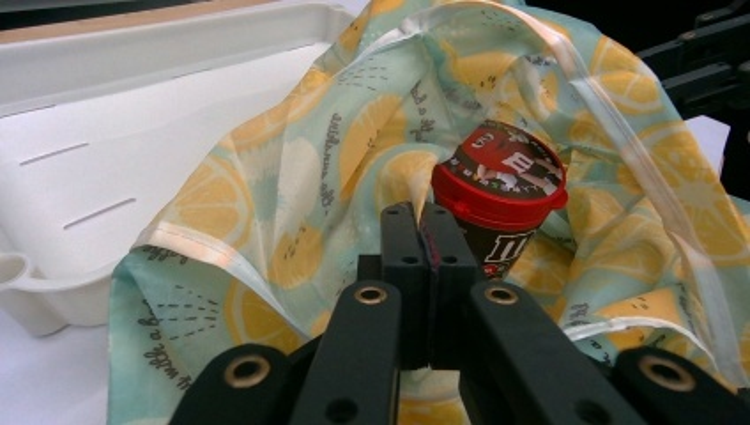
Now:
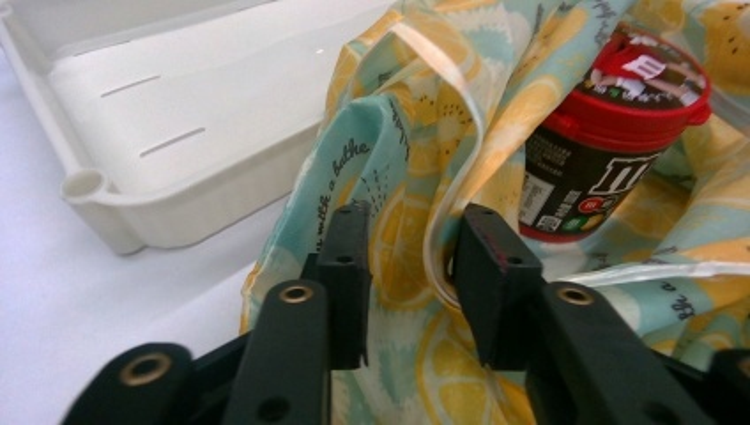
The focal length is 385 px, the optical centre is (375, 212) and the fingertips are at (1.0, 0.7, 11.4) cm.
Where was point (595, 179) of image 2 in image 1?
[488, 250]
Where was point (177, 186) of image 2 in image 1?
[108, 269]
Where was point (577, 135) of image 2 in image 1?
[469, 217]
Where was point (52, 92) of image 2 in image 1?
out of view
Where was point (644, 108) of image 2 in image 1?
[517, 198]
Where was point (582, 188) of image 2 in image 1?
[480, 257]
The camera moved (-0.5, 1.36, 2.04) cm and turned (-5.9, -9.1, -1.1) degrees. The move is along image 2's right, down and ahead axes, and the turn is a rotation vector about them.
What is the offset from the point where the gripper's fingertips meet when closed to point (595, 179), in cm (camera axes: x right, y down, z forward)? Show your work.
Same point in image 1: (488, 250)
Lens distortion: small
Corrected for the turn = (488, 250) rotated by (5.9, 9.1, 1.1) degrees = (557, 214)
Disparity in x = 557 - 595 = -38 px
Pixels from centre = 557 - 375 = 182 px
Depth = (focal length * move right - pixels from centre * move ahead) / disparity = (385 * (-0.5) - 182 * 2.04) / (-38) = (-192.5 - 371.28) / (-38) = -563.78 / (-38) = 14.8 cm
Right of the camera = (x - centre x) * depth / focal length = (595 - 375) * 14.8 / 385 = 8.5 cm
Down from the camera = (y - centre y) * depth / focal length = (179 - 212) * 14.8 / 385 = -1.3 cm
Offset = (right, down, depth) - fingertips = (8.5, -1.3, 14.8) - (1.0, 0.7, 11.4) = (7.5, -2.0, 3.4) cm
Between the fingers? no
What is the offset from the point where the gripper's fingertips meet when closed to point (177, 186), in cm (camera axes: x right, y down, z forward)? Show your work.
Same point in image 1: (108, 269)
Lens distortion: small
Corrected for the turn = (108, 269) rotated by (5.9, 9.1, 1.1) degrees = (191, 222)
Disparity in y = 222 - 186 = 36 px
Pixels from centre = 222 - 212 = 10 px
Depth = (focal length * move down - pixels from centre * move ahead) / disparity = (385 * 1.36 - 10 * 2.04) / 36 = (523.6 - 20.4) / 36 = 503.2 / 36 = 14.0 cm
Right of the camera = (x - centre x) * depth / focal length = (177 - 375) * 14.0 / 385 = -7.2 cm
Down from the camera = (y - centre y) * depth / focal length = (186 - 212) * 14.0 / 385 = -0.9 cm
Offset = (right, down, depth) - fingertips = (-7.2, -0.9, 14.0) - (1.0, 0.7, 11.4) = (-8.2, -1.6, 2.6) cm
Between the fingers? no
